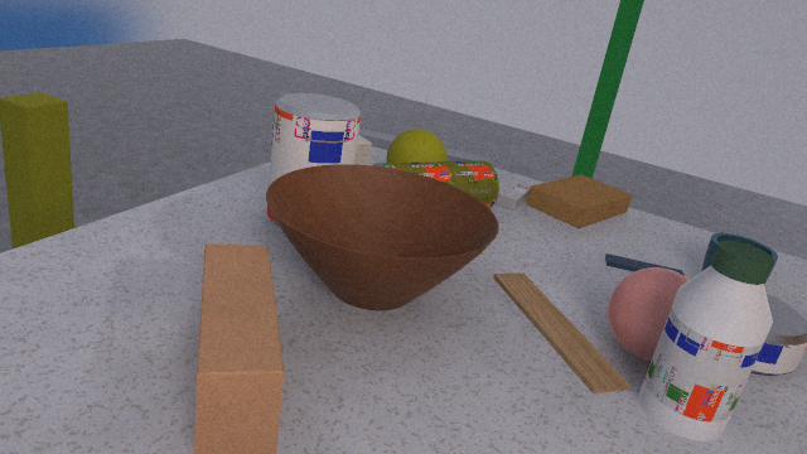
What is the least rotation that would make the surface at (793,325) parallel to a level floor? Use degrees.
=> roughly 0°
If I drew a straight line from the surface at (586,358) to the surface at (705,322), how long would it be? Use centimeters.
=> roughly 10 cm
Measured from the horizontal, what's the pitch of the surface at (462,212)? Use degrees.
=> roughly 57°
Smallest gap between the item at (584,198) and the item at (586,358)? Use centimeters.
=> roughly 16 cm
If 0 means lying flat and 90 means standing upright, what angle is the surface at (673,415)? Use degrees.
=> roughly 89°
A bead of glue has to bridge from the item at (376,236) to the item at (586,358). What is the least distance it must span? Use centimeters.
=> roughly 6 cm
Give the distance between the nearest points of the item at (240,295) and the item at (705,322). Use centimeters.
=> roughly 23 cm
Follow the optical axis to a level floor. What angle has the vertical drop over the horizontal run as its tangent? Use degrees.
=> roughly 23°
